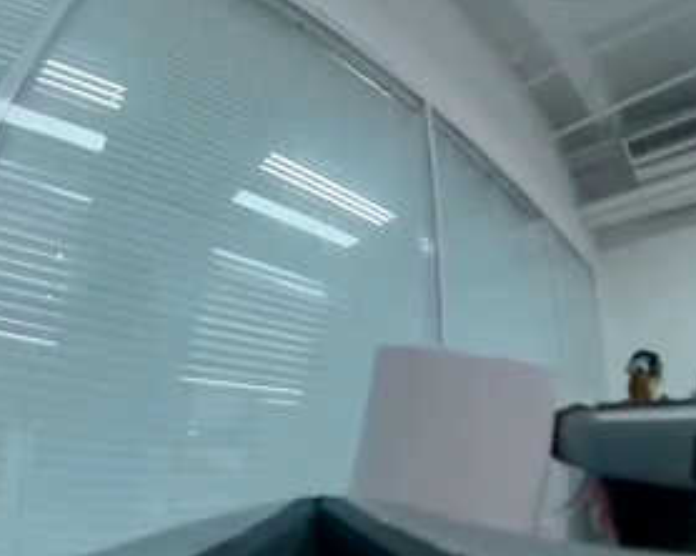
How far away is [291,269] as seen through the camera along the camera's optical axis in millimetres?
868

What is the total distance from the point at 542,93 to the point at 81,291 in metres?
3.547

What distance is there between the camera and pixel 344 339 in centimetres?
92.4

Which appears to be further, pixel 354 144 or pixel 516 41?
pixel 516 41

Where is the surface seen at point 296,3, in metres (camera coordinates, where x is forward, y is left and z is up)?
(1.157, 0.149, 0.947)

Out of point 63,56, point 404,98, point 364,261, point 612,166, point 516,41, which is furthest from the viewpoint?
point 612,166

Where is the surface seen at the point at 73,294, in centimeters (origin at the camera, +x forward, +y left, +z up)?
(52.9, 45.3, -1.9)

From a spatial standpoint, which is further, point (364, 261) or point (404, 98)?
point (404, 98)

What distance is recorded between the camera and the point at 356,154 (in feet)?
3.809

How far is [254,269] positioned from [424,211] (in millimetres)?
746

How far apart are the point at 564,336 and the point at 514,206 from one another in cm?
83.9

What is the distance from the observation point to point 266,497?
2.194ft

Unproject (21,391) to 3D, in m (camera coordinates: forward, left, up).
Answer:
(0.430, 0.493, -0.166)

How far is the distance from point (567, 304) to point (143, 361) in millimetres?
2463

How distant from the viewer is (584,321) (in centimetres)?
256.0

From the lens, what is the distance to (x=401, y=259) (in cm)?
117.2

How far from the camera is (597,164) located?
3.258 metres

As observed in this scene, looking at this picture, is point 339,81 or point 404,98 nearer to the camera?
point 339,81

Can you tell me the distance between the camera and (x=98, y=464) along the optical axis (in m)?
0.481

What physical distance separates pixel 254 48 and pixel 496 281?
4.220 feet

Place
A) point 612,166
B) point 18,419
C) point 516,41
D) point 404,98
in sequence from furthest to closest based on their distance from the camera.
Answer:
point 612,166
point 516,41
point 404,98
point 18,419

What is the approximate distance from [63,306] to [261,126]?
0.645 m

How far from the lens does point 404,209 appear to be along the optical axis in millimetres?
1251
